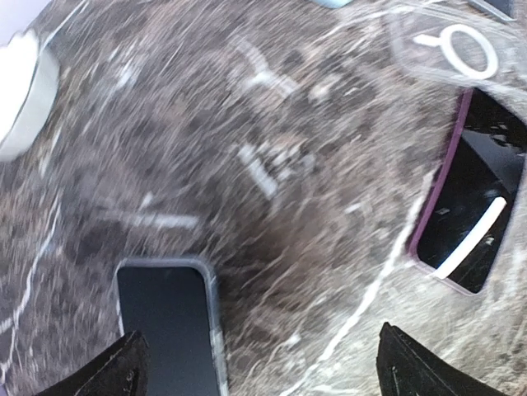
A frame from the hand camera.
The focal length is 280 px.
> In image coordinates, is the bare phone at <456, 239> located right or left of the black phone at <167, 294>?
right
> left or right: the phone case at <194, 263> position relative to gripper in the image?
left
